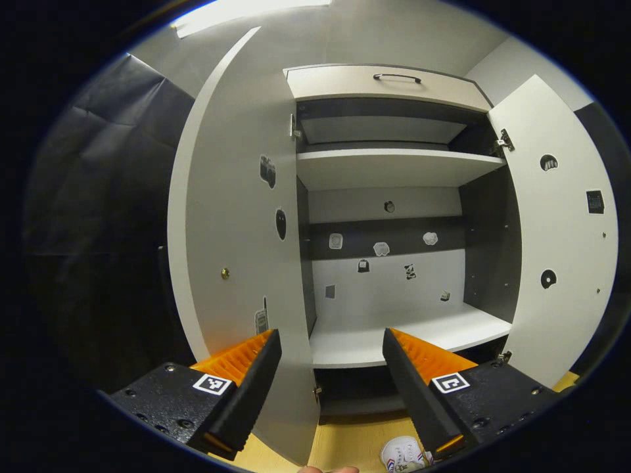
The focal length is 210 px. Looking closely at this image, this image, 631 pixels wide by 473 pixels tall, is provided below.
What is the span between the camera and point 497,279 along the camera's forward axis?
0.368m

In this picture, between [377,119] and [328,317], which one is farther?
[328,317]

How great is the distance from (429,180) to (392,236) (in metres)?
0.214

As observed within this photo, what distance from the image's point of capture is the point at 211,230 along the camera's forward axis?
110mm

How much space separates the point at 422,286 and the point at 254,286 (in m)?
0.574

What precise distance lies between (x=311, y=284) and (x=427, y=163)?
455mm

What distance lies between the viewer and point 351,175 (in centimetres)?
47.2

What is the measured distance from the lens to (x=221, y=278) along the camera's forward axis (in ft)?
0.378

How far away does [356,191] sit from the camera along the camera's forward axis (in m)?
0.581

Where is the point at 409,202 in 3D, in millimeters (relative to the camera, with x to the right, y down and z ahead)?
(272, -114, 563)

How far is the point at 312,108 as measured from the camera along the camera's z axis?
39.4cm

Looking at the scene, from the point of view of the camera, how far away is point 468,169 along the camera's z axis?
379 millimetres

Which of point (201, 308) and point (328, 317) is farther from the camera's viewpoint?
point (328, 317)

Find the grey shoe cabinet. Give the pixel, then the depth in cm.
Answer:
[396, 171], 43.2 cm

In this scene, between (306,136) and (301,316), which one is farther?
(306,136)

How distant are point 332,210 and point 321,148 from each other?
238 millimetres

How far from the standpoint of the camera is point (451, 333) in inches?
14.35

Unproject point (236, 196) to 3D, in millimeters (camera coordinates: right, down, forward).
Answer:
(-57, -33, 143)
